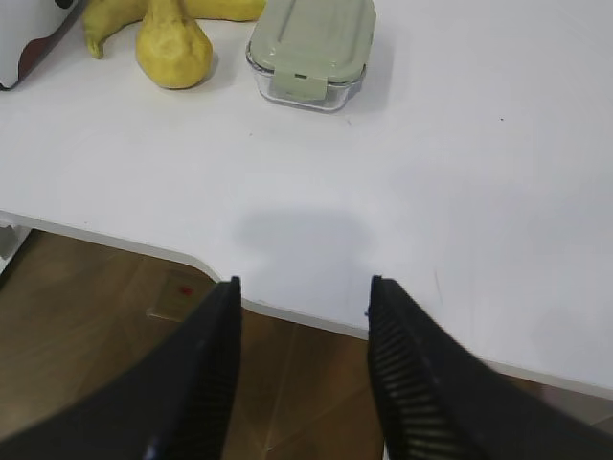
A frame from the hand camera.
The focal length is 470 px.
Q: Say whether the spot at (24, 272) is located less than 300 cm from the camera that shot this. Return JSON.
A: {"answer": true}
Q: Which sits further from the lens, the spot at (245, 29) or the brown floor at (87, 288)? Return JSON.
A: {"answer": "brown floor at (87, 288)"}
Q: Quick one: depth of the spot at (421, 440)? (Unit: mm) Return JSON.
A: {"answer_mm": 78}
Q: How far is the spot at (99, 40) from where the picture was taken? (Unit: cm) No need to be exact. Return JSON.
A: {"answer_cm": 46}
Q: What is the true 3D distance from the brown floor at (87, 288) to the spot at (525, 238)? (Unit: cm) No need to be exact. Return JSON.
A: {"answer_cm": 112}
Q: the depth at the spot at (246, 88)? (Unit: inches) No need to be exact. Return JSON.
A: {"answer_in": 18}
